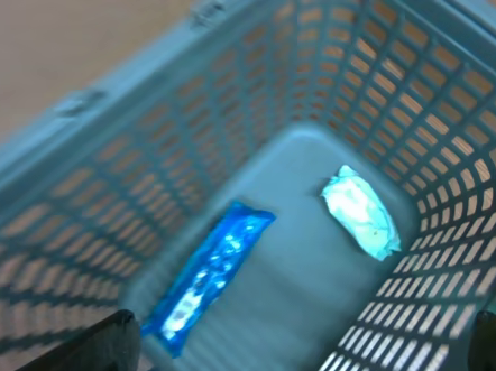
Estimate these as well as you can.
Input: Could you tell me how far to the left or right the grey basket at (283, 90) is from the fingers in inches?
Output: Roughly 0.7 inches left for the grey basket.
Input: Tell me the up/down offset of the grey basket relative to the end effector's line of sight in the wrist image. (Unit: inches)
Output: 0.3 inches up relative to the gripper axis.
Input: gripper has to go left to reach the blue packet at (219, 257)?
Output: yes
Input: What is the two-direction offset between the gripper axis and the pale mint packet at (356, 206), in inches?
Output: The gripper should go 2.8 inches right and 5.2 inches down.
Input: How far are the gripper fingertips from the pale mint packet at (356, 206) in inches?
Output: The gap is 14.4 inches.
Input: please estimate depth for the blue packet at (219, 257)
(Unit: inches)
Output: It's about 16.3 inches away.
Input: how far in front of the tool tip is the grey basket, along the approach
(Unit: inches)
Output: 13.1 inches more.
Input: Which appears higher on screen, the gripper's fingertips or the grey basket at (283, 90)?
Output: In the photo, the grey basket at (283, 90) appears higher than the gripper's fingertips.
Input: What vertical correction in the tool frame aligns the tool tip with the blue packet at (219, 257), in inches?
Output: For the arm to point straight at the blue packet at (219, 257), its up/down shift in the gripper's own frame is 6.5 inches down.
